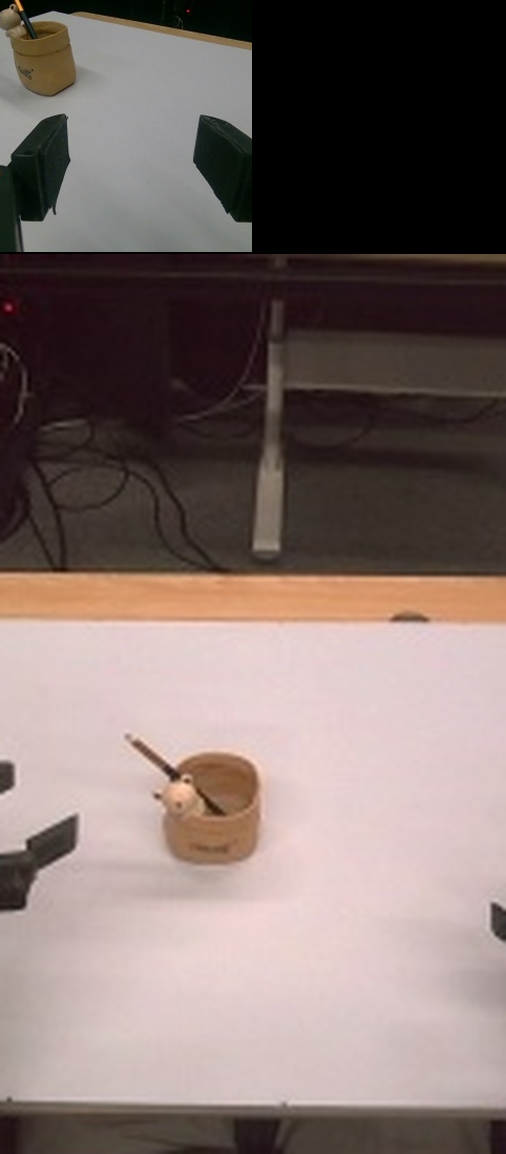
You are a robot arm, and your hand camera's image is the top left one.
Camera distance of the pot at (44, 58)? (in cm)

Looks like 27.5 cm.

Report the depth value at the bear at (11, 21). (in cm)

It's roughly 27.3 cm from the lens.

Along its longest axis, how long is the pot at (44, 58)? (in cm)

I'd guess 10.7 cm.

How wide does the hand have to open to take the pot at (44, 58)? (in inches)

About 3.0 in across.

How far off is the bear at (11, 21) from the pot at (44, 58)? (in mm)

Roughly 60 mm in a straight line.

